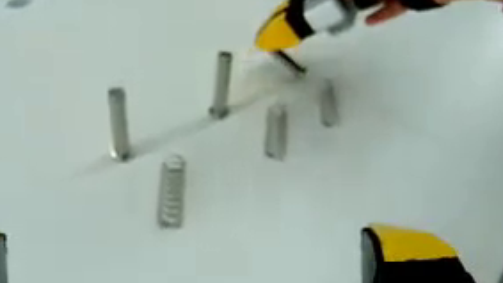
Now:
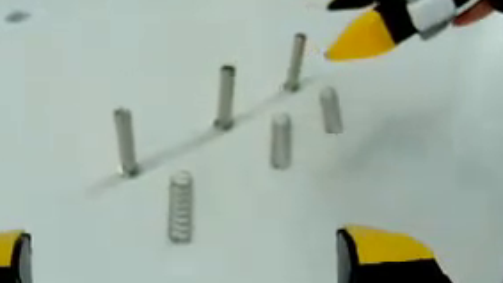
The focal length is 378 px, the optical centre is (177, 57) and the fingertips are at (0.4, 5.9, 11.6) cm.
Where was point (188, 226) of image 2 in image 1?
[179, 210]
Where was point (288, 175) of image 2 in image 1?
[283, 164]
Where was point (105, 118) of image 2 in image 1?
[100, 98]
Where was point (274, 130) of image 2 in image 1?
[269, 120]
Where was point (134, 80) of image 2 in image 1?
[130, 64]
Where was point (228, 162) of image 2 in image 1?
[222, 149]
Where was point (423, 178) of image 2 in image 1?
[420, 172]
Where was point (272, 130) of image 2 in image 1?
[268, 120]
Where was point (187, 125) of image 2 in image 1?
[182, 110]
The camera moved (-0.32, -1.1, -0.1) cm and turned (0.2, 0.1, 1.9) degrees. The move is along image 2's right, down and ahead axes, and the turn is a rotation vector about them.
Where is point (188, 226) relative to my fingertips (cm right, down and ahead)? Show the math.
Same point in image 1: (179, 210)
Lens distortion: too large to triangulate
Depth by eye ≈ 22.9 cm
Right of the camera ≈ 0.7 cm
Down from the camera ≈ 11.0 cm
From the fingertips = (right, down, depth) − fingertips = (0.7, 11.0, 22.9) − (0.4, 5.9, 11.6) = (0.3, 5.1, 11.3) cm
Would closing now pinch that exact spot? no
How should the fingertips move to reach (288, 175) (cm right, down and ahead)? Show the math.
Same point in image 1: (283, 164)
Lens distortion: too large to triangulate
Depth by eye ≈ 26.6 cm
Right of the camera ≈ 8.4 cm
Down from the camera ≈ 8.8 cm
From the fingertips = (right, down, depth) − fingertips = (8.4, 8.8, 26.6) − (0.4, 5.9, 11.6) = (8.0, 2.9, 15.0) cm
Would closing now pinch that exact spot? no
